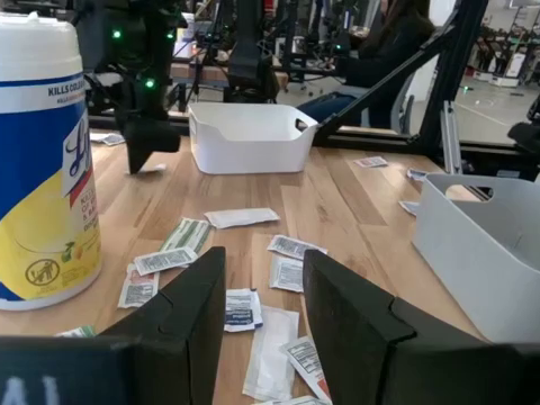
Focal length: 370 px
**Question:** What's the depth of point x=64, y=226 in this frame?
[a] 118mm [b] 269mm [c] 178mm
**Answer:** [b]

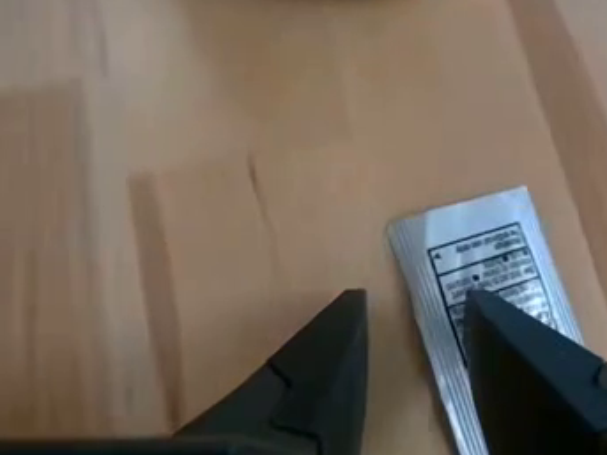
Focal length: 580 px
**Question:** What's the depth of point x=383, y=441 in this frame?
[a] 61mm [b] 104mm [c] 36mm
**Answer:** [b]

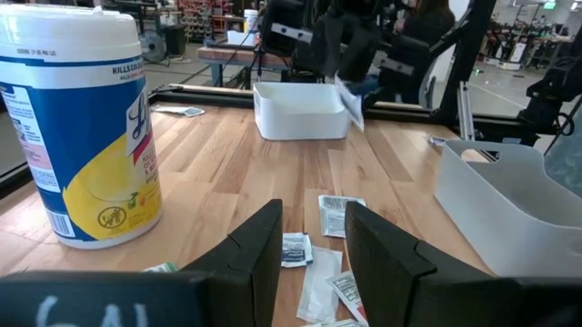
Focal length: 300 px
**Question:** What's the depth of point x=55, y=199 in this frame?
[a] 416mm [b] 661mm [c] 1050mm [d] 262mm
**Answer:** [d]

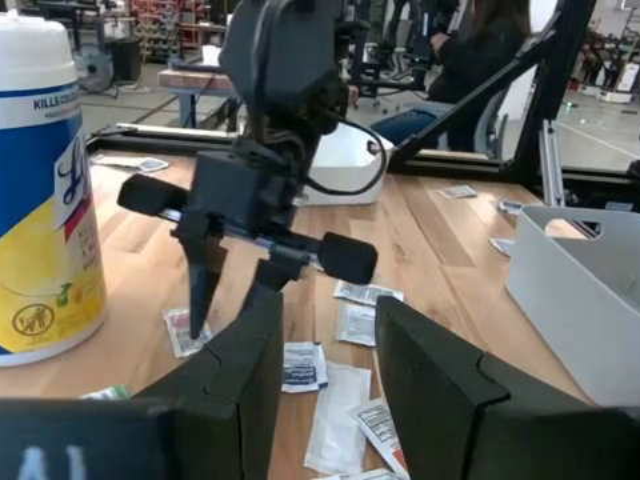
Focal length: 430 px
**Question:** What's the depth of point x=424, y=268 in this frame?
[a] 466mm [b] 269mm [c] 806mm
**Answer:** [a]

